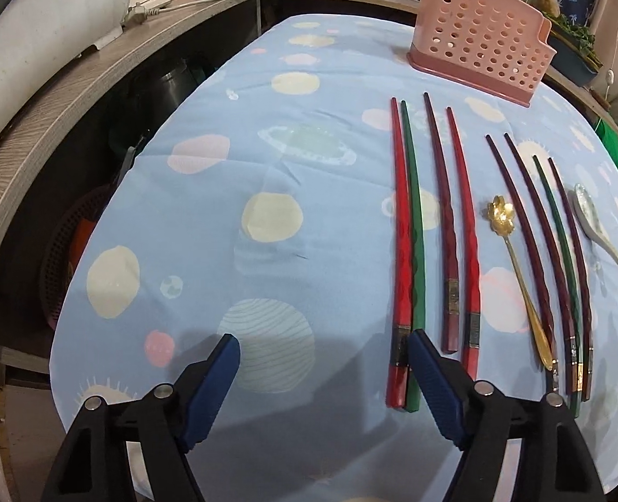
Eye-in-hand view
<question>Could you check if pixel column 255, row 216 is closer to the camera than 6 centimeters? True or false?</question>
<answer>false</answer>
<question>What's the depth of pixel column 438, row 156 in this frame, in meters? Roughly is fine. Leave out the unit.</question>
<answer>0.18</answer>
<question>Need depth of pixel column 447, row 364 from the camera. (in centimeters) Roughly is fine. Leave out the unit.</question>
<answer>8</answer>
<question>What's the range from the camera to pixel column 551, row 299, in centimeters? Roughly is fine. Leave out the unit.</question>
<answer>13</answer>
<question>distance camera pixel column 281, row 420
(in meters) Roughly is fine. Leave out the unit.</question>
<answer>0.11</answer>
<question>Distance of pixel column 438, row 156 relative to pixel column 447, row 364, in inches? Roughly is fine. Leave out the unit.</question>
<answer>6</answer>
